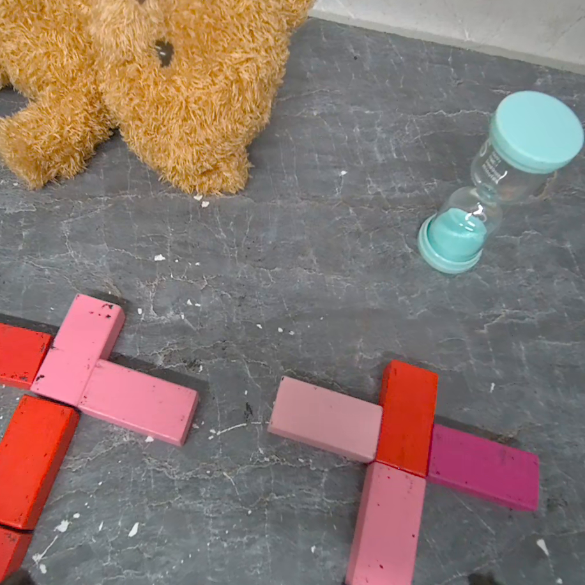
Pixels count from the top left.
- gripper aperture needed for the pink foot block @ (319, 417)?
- 1.2 inches
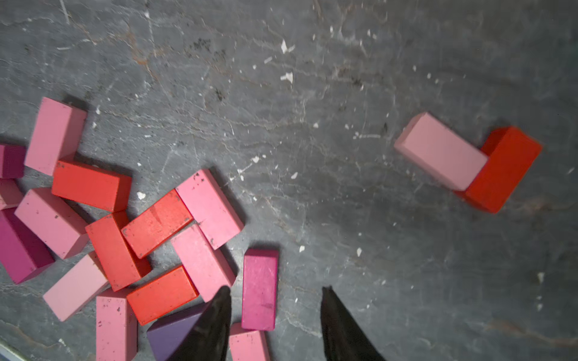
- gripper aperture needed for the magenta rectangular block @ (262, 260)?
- 1.1 inches
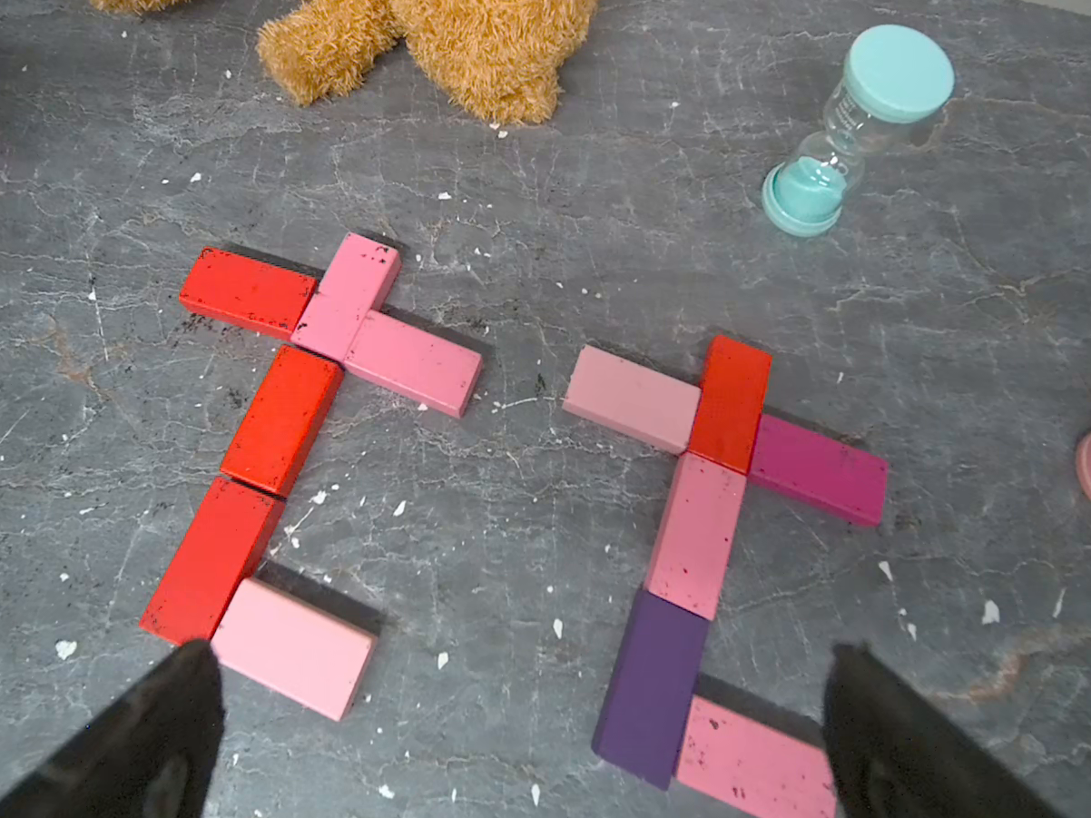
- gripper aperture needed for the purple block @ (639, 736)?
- 1.3 inches
